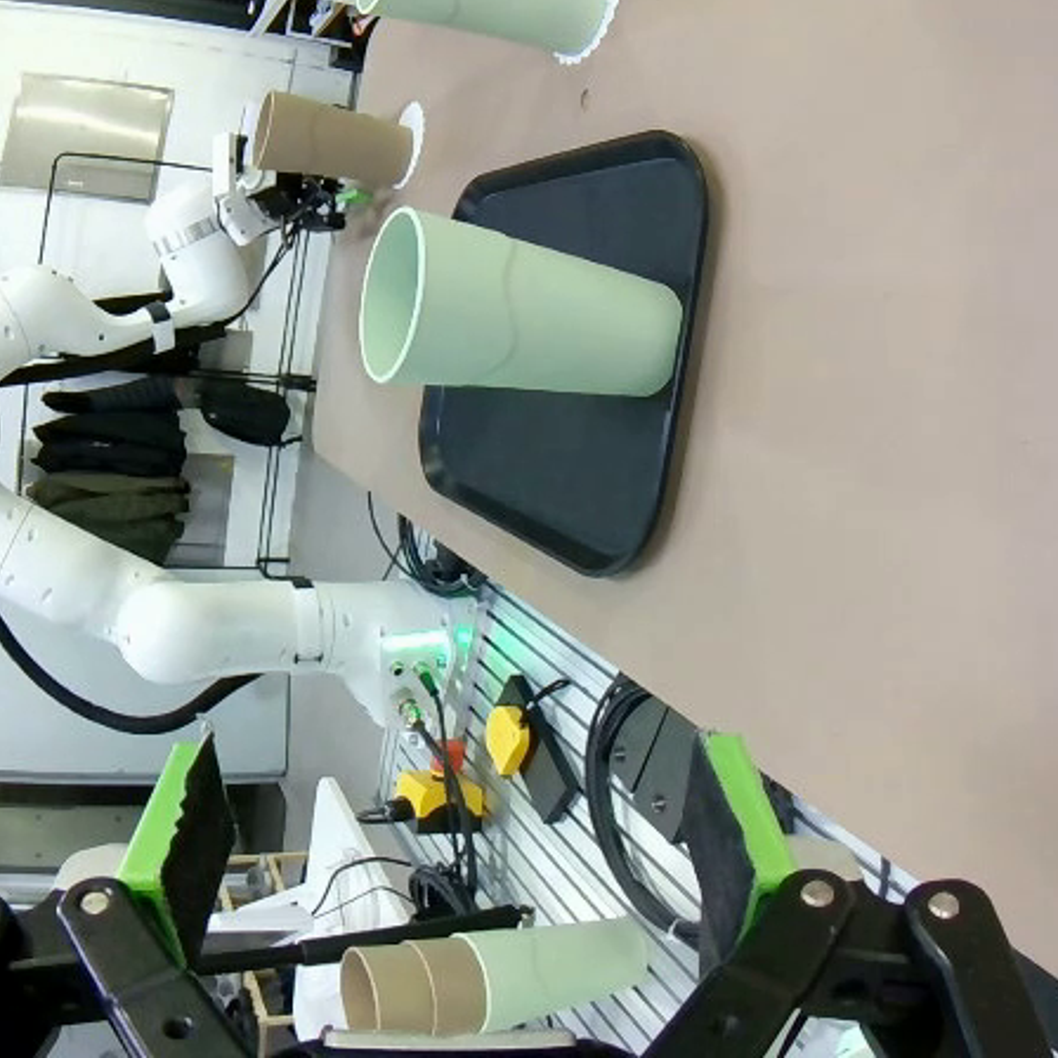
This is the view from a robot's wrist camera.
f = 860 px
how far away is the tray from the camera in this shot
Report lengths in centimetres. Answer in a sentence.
That's 55.6 cm.
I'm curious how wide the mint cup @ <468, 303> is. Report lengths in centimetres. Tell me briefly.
Around 7.2 cm, I'd say.
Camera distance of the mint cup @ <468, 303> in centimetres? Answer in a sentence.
It's roughly 38.3 cm from the lens.
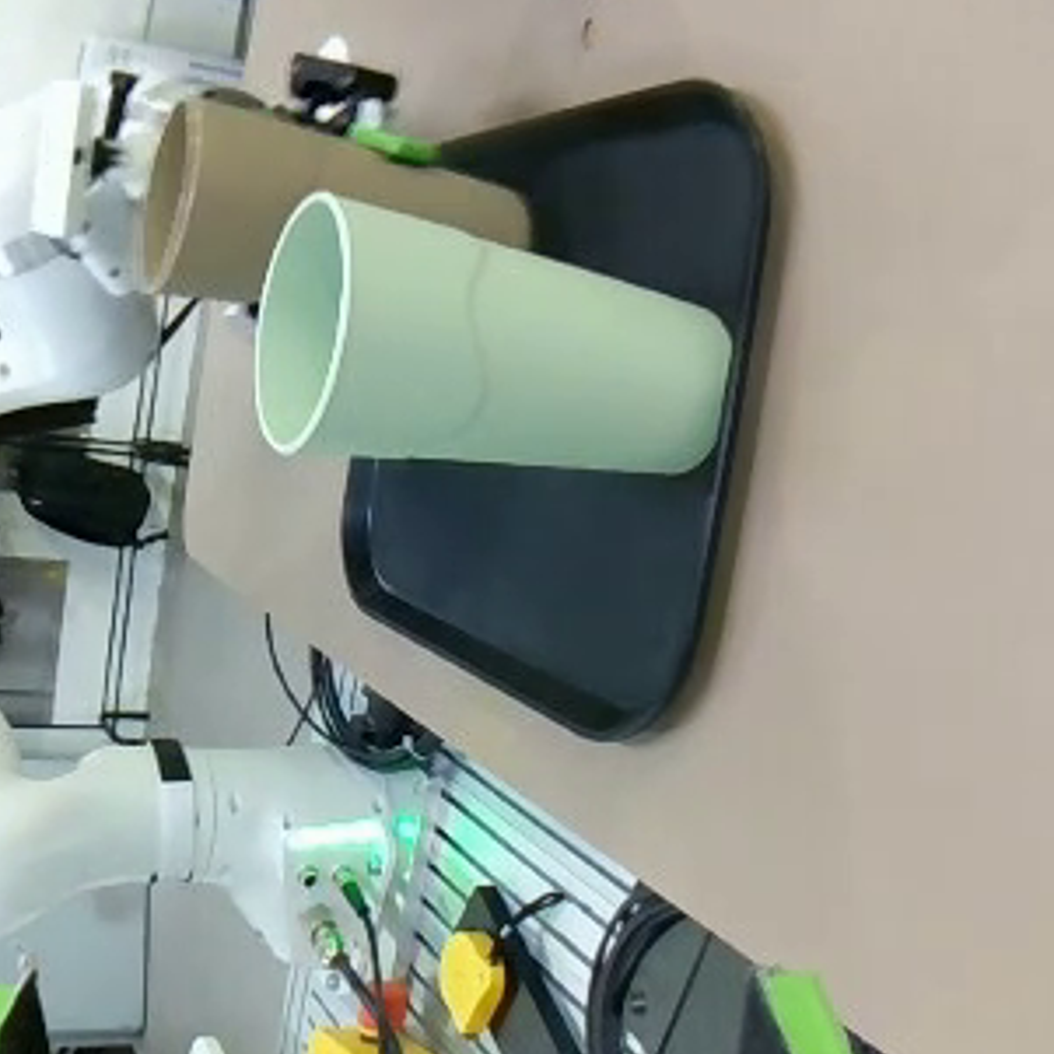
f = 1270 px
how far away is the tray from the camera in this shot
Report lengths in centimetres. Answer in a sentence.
That's 56.5 cm.
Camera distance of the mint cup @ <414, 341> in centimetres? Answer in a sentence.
It's roughly 38.5 cm from the lens.
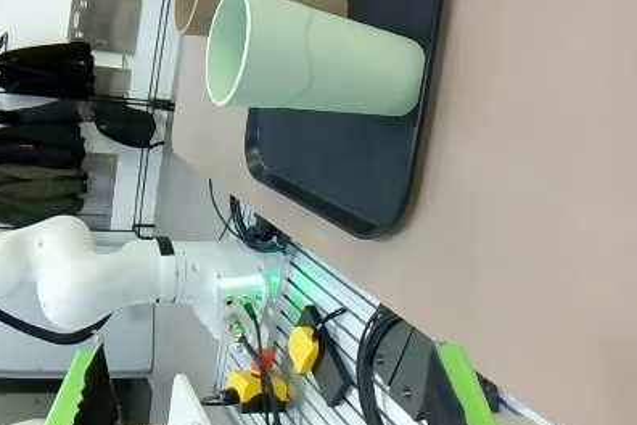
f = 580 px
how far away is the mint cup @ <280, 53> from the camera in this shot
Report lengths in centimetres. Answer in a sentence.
That's 38.5 cm.
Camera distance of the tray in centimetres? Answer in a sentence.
It's roughly 55.5 cm from the lens.
